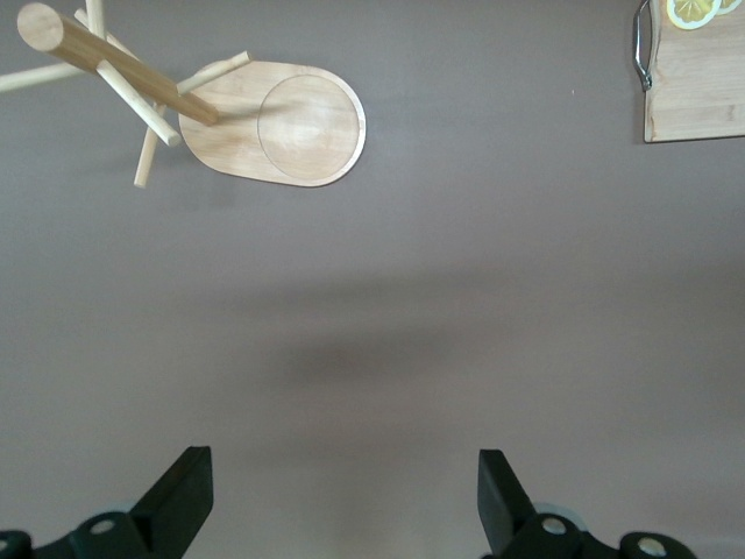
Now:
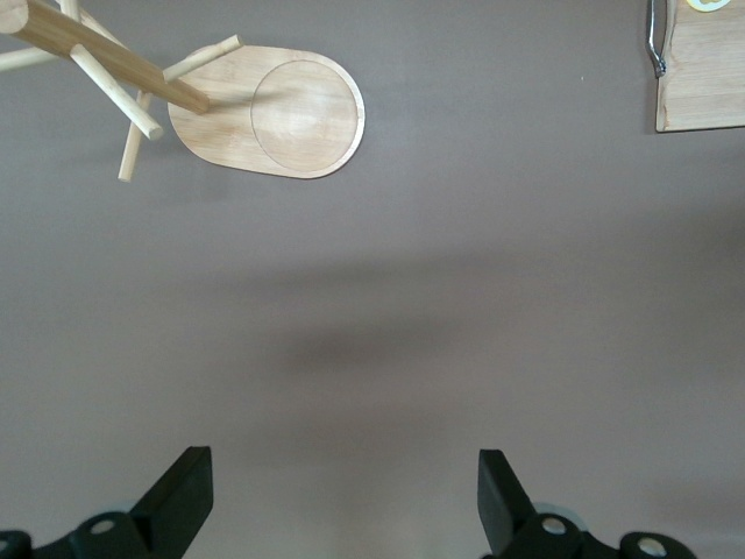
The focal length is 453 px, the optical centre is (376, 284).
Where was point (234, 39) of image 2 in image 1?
[244, 54]
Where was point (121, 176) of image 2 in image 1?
[137, 182]
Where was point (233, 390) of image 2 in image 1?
[237, 392]
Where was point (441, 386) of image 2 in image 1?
[440, 388]
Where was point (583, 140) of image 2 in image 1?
[575, 150]
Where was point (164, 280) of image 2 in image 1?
[172, 284]
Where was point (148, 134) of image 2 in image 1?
[167, 141]
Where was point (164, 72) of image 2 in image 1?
[178, 86]
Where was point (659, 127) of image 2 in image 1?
[647, 138]
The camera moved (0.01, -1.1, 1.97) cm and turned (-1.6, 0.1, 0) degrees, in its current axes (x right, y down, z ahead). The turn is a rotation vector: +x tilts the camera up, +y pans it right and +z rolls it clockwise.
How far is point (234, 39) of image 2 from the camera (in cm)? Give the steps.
Same point in image 1: (244, 54)
Lens distortion: small
Corrected for the turn = (244, 54) rotated by (1.6, -0.1, 0) degrees = (241, 38)
Parallax in x = 241 − 234 = 7 px, too small to triangulate
Depth by eye ≈ 35.6 cm
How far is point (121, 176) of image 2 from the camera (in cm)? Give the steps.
Same point in image 1: (137, 182)
Lens distortion: small
Corrected for the turn = (137, 182) rotated by (1.6, -0.1, 0) degrees = (134, 169)
Parallax in x = 134 − 121 = 13 px
Pixels from centre = 134 − 376 = -242 px
Depth = (focal length × move right − pixels from centre × move ahead) ÷ parallax = (453 × 0.01 − (-242) × 1.97) ÷ 13 = (4.53 − (-476.74)) ÷ 13 = 481.27 ÷ 13 = 37.0 cm
